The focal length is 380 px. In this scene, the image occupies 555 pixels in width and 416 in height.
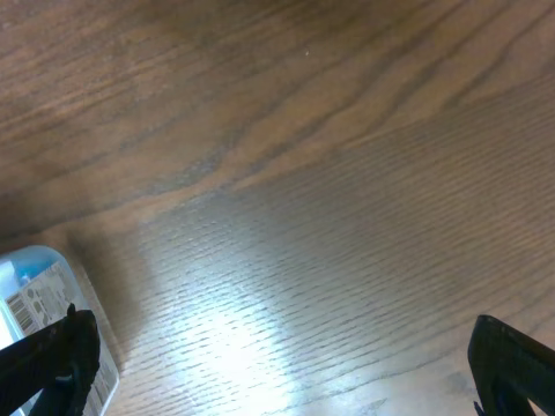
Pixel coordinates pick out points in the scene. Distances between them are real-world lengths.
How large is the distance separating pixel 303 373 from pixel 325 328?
0.037 meters

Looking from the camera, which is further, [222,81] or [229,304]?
[229,304]

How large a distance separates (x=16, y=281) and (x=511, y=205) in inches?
11.49

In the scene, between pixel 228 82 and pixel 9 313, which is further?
pixel 228 82

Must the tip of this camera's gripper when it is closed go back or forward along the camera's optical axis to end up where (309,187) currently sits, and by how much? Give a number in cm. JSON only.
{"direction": "forward", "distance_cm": 14.2}

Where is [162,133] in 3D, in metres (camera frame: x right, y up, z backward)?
(-0.070, 0.045, -0.228)

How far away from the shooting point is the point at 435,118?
0.230m

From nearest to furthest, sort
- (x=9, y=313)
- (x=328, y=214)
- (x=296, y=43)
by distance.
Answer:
1. (x=9, y=313)
2. (x=296, y=43)
3. (x=328, y=214)

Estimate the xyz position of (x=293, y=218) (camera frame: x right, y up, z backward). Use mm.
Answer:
(10, -7, -241)

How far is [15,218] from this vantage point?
23.6 cm

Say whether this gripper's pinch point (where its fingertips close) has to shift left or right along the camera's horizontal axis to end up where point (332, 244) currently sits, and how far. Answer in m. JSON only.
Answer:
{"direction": "right", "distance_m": 0.035}

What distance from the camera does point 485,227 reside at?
0.246m

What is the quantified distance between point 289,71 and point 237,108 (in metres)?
0.038

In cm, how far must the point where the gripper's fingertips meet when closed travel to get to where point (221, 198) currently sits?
15.3

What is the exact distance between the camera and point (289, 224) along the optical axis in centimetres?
24.2

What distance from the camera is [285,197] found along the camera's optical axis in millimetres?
238

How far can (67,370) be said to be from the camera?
83mm

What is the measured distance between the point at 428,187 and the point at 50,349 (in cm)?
22.1

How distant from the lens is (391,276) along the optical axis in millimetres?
251

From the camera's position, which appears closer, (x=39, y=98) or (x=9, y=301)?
(x=9, y=301)

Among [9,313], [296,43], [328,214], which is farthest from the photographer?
[328,214]

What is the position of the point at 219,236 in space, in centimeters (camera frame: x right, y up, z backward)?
(-3.7, -1.8, -24.2)

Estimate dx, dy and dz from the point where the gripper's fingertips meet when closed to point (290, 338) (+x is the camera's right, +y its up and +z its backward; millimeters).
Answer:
(8, -55, -163)

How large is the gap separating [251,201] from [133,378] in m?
0.150

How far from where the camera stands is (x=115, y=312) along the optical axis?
9.88 inches

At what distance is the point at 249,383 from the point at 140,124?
18.9 cm

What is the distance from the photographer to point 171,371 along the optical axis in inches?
10.27
